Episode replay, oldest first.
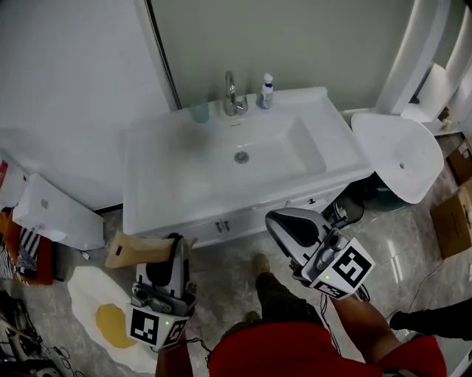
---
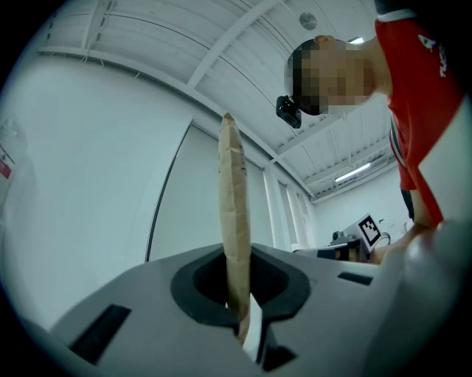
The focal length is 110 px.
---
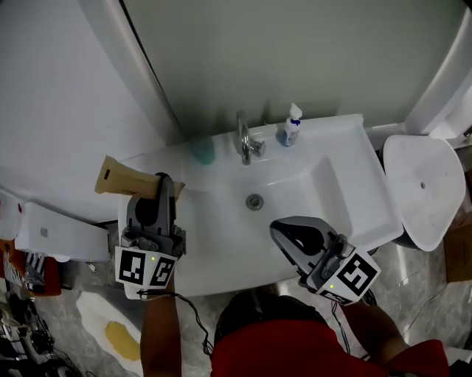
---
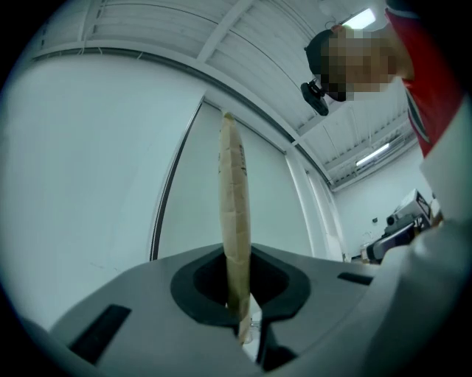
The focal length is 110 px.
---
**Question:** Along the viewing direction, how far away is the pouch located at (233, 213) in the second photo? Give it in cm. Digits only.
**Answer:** 8

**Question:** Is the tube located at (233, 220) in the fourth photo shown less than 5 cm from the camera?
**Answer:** no

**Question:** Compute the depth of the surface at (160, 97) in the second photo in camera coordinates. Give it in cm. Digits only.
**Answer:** 89

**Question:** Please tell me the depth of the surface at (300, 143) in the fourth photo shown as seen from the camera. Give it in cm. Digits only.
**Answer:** 182

